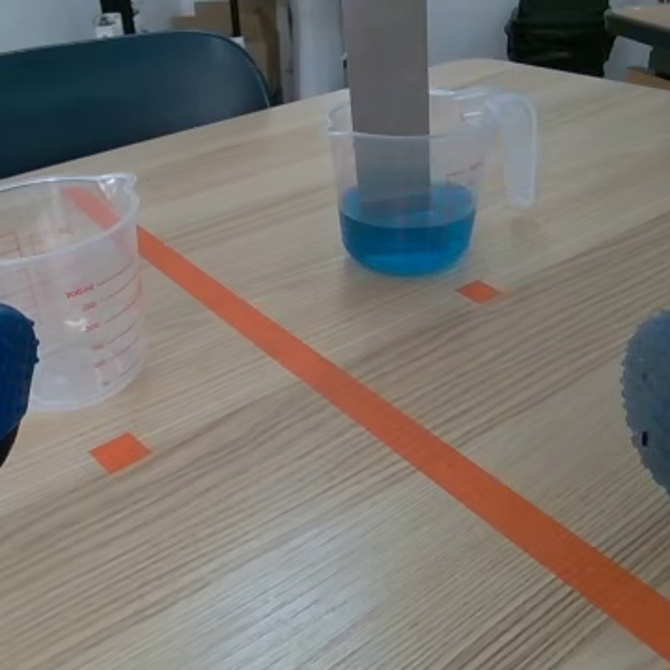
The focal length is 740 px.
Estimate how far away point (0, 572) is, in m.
0.262
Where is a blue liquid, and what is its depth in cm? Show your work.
Pixel: (413, 234)
Opposite edges: (343, 234), (473, 228)
Apparent span = √((473 - 343)² + (234 - 228)²) = 130 px
Physical span ≈ 7.5 cm
Depth = focal length × physical span / apparent span = 740 × 7.5 / 130 = 42.7 cm
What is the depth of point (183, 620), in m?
0.238
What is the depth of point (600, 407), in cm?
31.4
